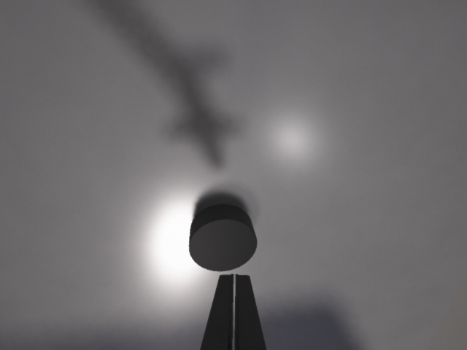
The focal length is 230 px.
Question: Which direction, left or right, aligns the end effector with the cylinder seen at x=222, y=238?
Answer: left

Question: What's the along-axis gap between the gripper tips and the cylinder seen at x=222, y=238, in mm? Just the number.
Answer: 60

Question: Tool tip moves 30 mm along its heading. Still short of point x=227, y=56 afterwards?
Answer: Yes

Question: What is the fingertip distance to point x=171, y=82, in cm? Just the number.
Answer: 13.2

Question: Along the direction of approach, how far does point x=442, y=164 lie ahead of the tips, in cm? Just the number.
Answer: 10.2

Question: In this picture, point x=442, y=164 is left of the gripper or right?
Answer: right

